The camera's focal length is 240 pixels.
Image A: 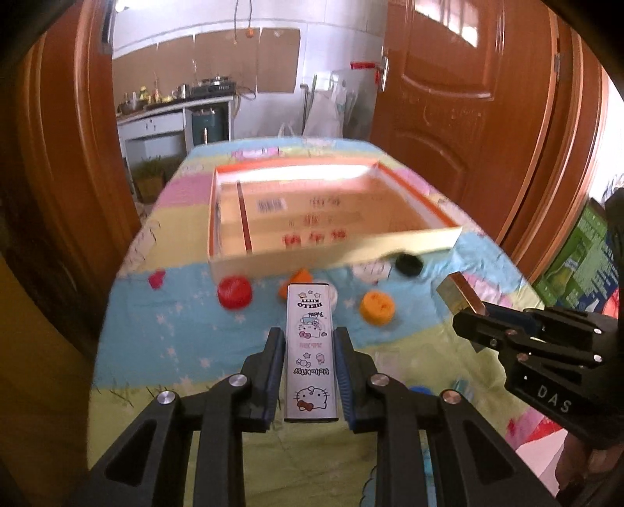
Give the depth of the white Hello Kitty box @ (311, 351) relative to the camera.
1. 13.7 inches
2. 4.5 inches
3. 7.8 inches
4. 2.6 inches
2.

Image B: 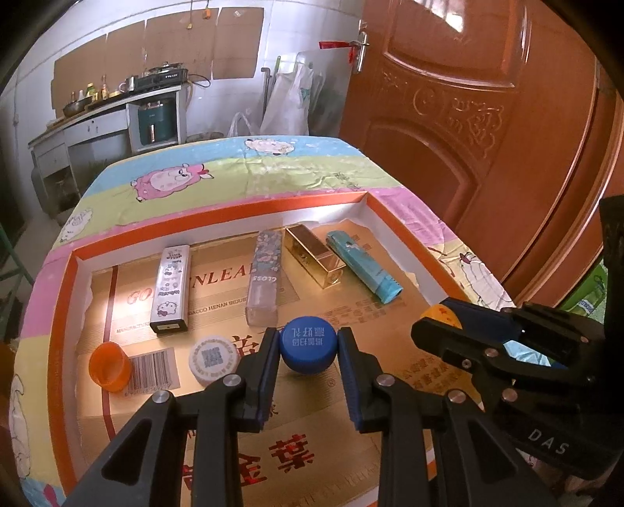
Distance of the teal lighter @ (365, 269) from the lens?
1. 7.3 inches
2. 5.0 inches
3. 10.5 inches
1.

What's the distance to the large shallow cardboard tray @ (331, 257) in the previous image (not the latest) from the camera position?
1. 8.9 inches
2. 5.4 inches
1.

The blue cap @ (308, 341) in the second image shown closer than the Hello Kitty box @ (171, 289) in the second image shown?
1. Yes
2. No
1.

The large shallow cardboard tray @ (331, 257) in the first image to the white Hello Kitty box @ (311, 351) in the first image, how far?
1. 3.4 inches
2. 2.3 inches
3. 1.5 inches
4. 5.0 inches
4.

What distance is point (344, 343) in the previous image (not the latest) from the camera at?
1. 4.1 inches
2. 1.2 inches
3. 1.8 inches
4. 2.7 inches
1.

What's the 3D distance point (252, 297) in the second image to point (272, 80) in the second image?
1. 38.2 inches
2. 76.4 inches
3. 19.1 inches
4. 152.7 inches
2.

